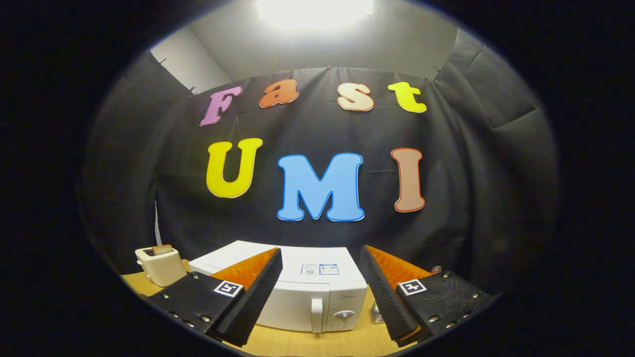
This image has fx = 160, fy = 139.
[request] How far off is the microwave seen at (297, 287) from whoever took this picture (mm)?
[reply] 237 mm
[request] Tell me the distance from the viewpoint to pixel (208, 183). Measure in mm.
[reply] 610 mm
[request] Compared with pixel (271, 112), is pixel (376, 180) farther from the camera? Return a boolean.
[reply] false
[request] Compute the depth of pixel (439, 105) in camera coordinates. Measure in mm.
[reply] 604 mm
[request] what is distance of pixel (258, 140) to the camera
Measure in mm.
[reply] 637 mm
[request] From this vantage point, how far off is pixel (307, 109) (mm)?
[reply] 651 mm
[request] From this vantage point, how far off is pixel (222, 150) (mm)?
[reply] 638 mm
